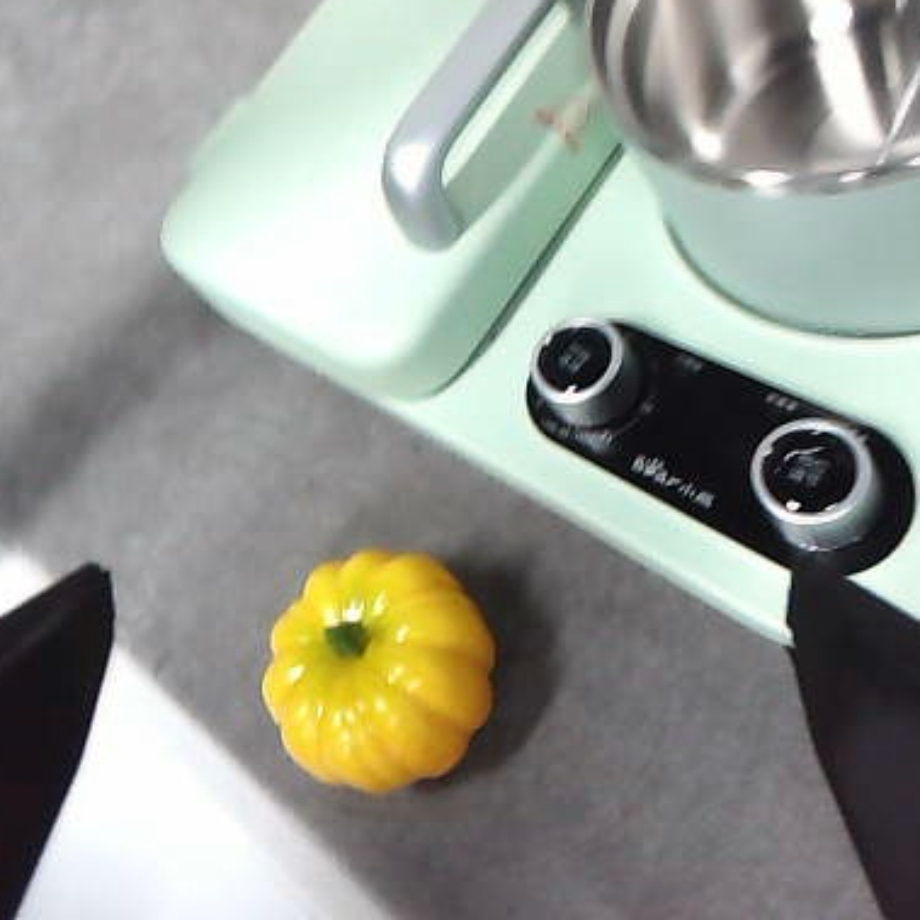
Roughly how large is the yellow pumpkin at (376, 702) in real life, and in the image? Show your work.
Actual size: about 7.8 cm
Endpoints: (367, 789), (392, 555)
Size in pixels = sqrt((392 - 367)^2 + (789 - 555)^2) = 235 px
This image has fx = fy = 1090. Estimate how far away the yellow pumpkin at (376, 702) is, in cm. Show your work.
Depth = focal length * actual size / size in pixels = 1090 * 7.8 / 235 = 36.2 cm
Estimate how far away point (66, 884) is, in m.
0.440
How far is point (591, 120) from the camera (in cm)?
40.7
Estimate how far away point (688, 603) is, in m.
0.385
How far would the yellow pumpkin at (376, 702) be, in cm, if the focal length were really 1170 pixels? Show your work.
Depth = focal length * actual size / size in pixels = 1170 * 7.8 / 235 = 38.8 cm
